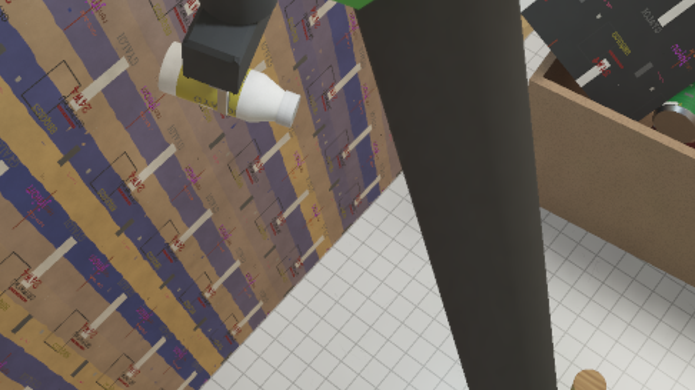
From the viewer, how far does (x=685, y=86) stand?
0.81 meters

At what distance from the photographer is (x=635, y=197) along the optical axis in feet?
2.75

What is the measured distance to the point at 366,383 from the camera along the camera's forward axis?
0.90 meters

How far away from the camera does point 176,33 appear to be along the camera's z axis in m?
1.06

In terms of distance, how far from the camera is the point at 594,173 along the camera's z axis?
85.3 centimetres

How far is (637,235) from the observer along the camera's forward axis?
2.924ft

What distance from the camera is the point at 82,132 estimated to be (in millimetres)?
1026

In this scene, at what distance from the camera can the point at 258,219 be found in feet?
4.74

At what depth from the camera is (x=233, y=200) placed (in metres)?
1.35
